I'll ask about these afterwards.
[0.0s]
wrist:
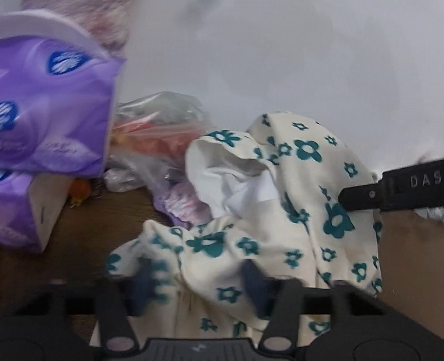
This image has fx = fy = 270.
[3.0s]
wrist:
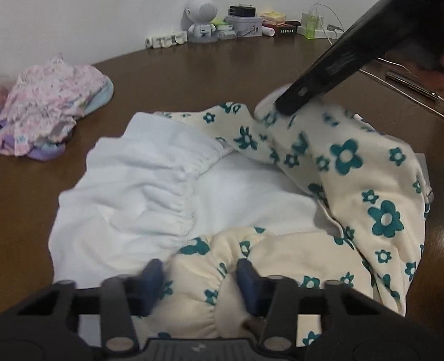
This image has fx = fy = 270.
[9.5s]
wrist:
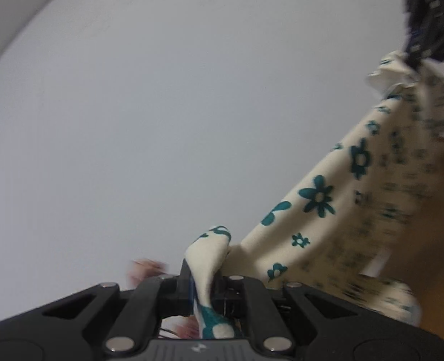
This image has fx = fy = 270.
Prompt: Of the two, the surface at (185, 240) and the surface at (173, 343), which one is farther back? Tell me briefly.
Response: The surface at (185, 240), I'd say.

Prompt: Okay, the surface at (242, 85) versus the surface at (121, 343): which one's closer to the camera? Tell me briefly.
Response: The surface at (121, 343), it seems.

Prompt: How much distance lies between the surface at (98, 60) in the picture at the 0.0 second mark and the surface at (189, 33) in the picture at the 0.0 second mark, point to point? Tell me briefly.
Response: 0.237m or so.

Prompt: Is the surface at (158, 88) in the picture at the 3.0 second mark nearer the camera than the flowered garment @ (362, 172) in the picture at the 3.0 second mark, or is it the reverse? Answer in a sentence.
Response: It looks like the flowered garment @ (362, 172) in the picture at the 3.0 second mark is nearer.

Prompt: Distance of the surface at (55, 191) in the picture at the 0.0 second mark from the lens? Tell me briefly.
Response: Somewhere near 0.173m.

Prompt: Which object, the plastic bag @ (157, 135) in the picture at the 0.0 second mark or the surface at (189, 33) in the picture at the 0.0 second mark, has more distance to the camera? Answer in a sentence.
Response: The surface at (189, 33) in the picture at the 0.0 second mark is deeper.

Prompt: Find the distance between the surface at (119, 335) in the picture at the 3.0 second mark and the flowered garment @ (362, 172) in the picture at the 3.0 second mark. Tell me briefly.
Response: Somewhere around 0.195m.

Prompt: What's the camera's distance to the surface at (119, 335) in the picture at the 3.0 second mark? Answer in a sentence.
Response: The camera is 0.058m from the surface at (119, 335) in the picture at the 3.0 second mark.

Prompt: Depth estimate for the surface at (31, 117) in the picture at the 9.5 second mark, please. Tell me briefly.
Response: Approximately 0.825m.

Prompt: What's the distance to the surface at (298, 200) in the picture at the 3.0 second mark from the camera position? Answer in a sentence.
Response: The surface at (298, 200) in the picture at the 3.0 second mark sits about 0.225m away.

